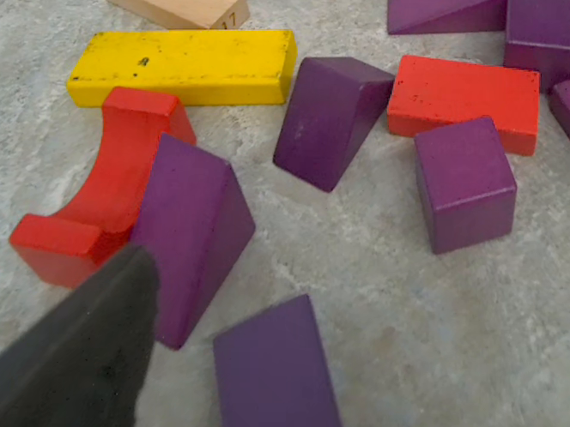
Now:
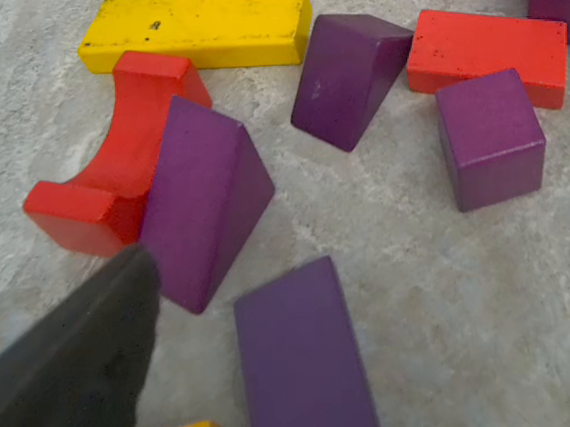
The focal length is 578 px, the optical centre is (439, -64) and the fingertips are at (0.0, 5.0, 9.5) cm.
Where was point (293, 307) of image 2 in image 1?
[272, 340]
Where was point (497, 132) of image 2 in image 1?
[472, 177]
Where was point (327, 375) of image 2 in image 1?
[302, 410]
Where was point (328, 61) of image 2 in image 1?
[311, 102]
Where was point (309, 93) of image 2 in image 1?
[292, 133]
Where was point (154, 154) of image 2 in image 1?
[139, 190]
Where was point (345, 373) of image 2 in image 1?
[319, 408]
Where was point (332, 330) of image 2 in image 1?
[309, 364]
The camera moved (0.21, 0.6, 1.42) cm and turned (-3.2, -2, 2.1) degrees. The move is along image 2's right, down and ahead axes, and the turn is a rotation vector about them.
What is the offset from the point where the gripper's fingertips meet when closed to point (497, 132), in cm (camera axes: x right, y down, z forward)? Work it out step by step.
Match in image 1: (472, 177)
Lens distortion: small
Corrected for the turn = (472, 177) rotated by (3.2, 2, -2.1) degrees = (499, 139)
Parallax in y = 139 - 132 = 7 px, too small to triangulate
Estimated depth ≈ 18.2 cm
Right of the camera ≈ 1.8 cm
Down from the camera ≈ 5.8 cm
Offset = (right, down, depth) - fingertips = (1.8, 5.8, 18.2) - (0.0, 5.0, 9.5) = (1.8, 0.8, 8.7) cm
Between the fingers? no
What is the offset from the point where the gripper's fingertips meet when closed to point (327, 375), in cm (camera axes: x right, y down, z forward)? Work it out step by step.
Match in image 1: (302, 410)
Lens distortion: small
Corrected for the turn = (302, 410) rotated by (3.2, 2, -2.1) degrees = (344, 359)
Parallax in x = 344 - 327 = 17 px
Pixels from centre = 344 - 439 = -95 px
Depth = (focal length · move right - pixels from centre · move ahead) / parallax = (578 · 0.21 - (-95) · 1.42) / 17 = (121.38 - (-134.9)) / 17 = 256.28 / 17 = 15.1 cm
Right of the camera ≈ -2.9 cm
Down from the camera ≈ 10.7 cm
Offset = (right, down, depth) - fingertips = (-2.9, 10.7, 15.1) - (0.0, 5.0, 9.5) = (-2.9, 5.7, 5.6) cm
Between the fingers? no
